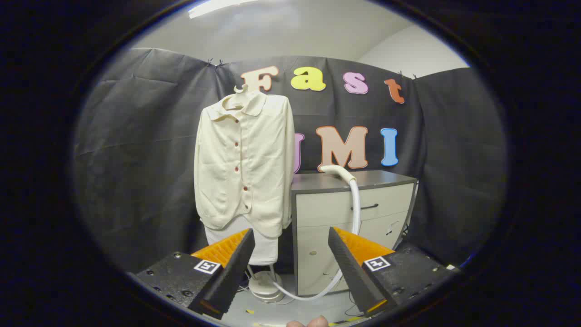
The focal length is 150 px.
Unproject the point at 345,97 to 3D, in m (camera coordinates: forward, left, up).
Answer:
(0.838, -0.338, 0.543)

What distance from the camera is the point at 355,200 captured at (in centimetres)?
44.0

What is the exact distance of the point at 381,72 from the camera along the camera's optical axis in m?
0.808

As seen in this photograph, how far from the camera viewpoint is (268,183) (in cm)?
51.2

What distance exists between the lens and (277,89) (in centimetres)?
81.8

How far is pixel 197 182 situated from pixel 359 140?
937mm

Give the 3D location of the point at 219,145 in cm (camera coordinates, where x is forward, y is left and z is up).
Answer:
(52.2, 29.5, 10.9)

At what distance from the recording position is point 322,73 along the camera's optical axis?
0.806 m

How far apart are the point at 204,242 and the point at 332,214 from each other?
727mm

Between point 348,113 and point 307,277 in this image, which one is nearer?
point 307,277

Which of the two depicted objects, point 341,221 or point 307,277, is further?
point 307,277

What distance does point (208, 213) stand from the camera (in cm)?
50.5

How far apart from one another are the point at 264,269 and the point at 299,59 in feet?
6.413

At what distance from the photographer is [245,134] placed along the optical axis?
0.514 meters

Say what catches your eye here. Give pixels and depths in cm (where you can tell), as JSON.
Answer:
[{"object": "cabinet", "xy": [349, 213], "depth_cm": 49.3}, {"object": "pale hanger", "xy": [240, 88]}]

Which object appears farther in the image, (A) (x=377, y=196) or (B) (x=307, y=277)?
(B) (x=307, y=277)

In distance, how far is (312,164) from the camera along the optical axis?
0.894m

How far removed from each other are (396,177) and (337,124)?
1.652ft
